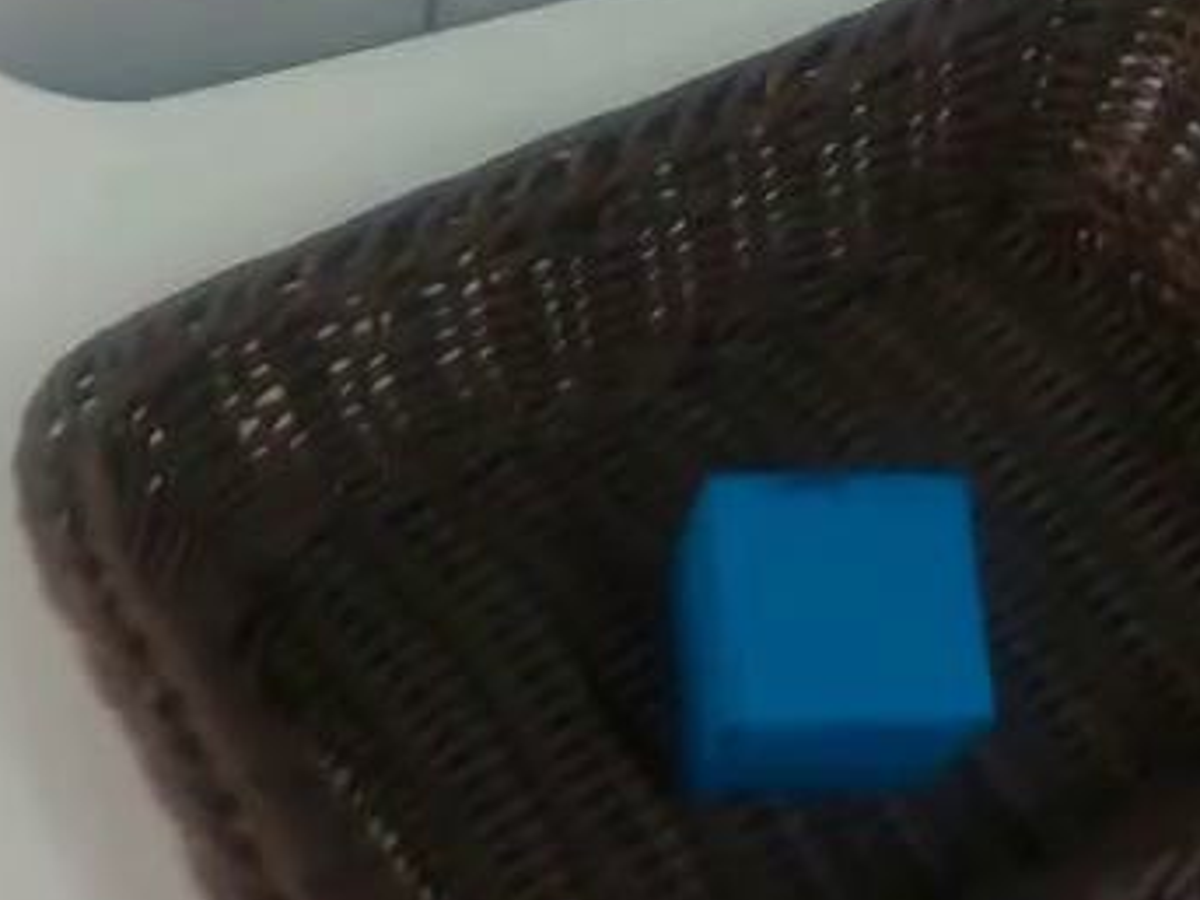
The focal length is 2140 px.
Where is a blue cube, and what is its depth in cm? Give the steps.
Pixel: (834, 674)
Opposite edges: (676, 637), (984, 627)
Size in pixels = sqrt((984 - 676)^2 + (637 - 627)^2) = 308 px
True size ≈ 5.7 cm
Depth = focal length * true size / size in pixels = 2140 * 5.7 / 308 = 39.6 cm
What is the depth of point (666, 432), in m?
0.465
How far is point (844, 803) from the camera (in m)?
0.432
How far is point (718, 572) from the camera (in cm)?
39.0
